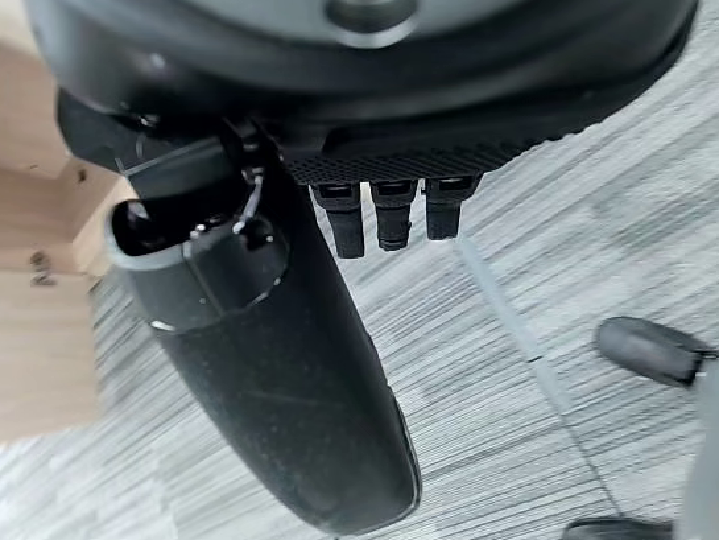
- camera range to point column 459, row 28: 4.4 cm
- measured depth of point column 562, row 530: 53.2 cm
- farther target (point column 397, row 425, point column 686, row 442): point column 686, row 442
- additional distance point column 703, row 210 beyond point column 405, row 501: 40.1 cm
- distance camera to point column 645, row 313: 50.6 cm
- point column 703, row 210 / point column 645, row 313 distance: 13.5 cm
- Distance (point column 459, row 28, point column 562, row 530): 66.4 cm
